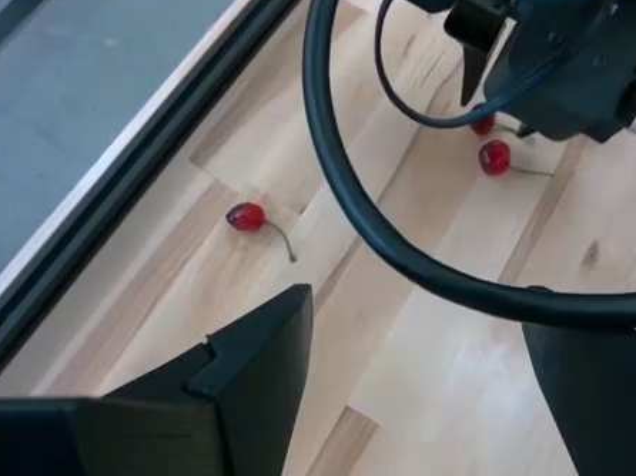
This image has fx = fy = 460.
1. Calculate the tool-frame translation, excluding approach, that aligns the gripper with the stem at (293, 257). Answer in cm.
6.5 centimetres to the left and 6.7 centimetres down.
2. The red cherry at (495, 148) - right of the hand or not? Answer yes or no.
Yes.
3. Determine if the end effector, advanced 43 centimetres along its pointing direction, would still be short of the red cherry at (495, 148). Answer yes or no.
No.
